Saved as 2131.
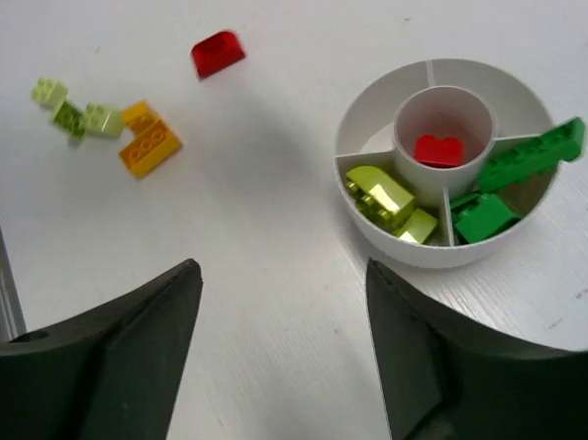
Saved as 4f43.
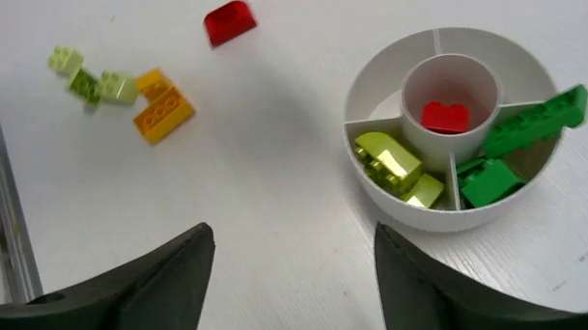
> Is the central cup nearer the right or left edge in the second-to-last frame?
Right
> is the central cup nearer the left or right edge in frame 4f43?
Right
